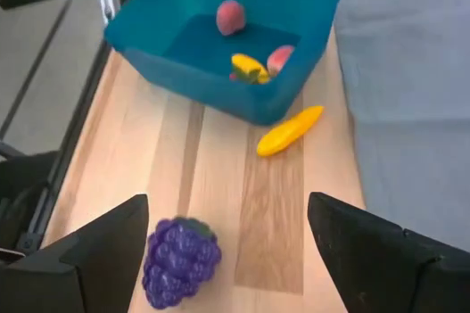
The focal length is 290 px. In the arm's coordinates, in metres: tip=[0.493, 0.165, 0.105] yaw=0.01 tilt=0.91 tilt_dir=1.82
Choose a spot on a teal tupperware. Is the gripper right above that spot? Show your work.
Teal tupperware: pixel (182, 68)
Spot straight below the gripper: (263, 256)
Error right in the picture ~ -0.041 m
Error up in the picture ~ 0.129 m
Picture right, in the arm's axes = (cos(yaw), sin(yaw)) = (cos(0.01), sin(0.01)) = (1.000, 0.010)
Picture up, in the arm's axes = (-sin(yaw), cos(yaw)) = (-0.010, 1.000)
Move = error right * picture right + error up * picture up = -0.041 * (1.000, 0.010) + 0.129 * (-0.010, 1.000) = (-0.042, 0.129) m
Target = tip + move = (0.493, 0.165) + (-0.042, 0.129) = (0.451, 0.294) m
Length of the move = sqrt((-0.042)**2 + 0.129**2) = 0.136 m
Lined up (within 0.02 m)? 0.136 >= 0.02, so no
